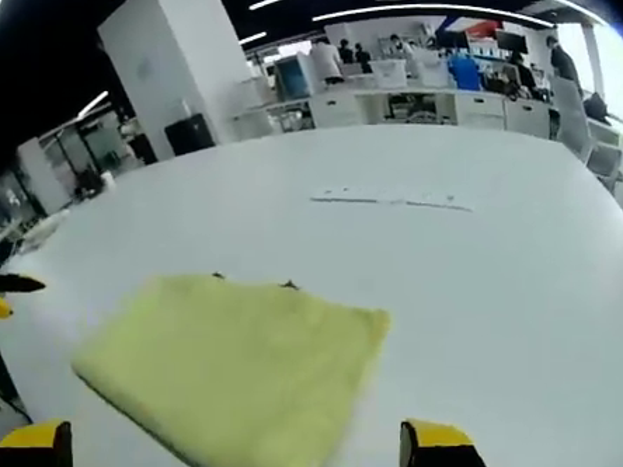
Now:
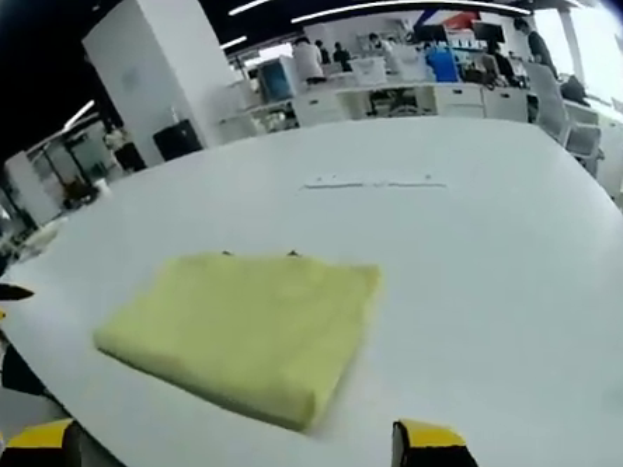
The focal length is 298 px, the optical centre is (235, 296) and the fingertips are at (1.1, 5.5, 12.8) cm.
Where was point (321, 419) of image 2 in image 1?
out of view
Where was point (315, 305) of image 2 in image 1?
[307, 355]
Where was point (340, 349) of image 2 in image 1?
[329, 421]
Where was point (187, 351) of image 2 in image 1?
[162, 394]
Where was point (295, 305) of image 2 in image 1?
[286, 351]
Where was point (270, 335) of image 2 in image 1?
[253, 388]
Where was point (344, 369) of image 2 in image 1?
[332, 446]
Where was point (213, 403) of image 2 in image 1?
[186, 461]
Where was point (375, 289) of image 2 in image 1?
[379, 343]
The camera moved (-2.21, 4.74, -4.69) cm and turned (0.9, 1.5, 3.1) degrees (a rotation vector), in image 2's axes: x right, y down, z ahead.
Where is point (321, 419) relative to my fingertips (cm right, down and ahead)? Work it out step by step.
In image 1: out of view, so can't triangulate
Depth ~ 22.6 cm
Right of the camera ~ 7.2 cm
Down from the camera ~ 10.3 cm
Offset = (right, down, depth) - fingertips = (7.2, 10.3, 22.6) - (1.1, 5.5, 12.8) = (6.1, 4.8, 9.8) cm
Between the fingers? no
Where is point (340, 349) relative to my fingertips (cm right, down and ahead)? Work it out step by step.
In image 1: (329, 421)
Lens distortion: too large to triangulate
Depth ~ 26.4 cm
Right of the camera ~ 9.8 cm
Down from the camera ~ 5.0 cm
Offset = (right, down, depth) - fingertips = (9.8, 5.0, 26.4) - (1.1, 5.5, 12.8) = (8.7, -0.5, 13.6) cm
Between the fingers? no
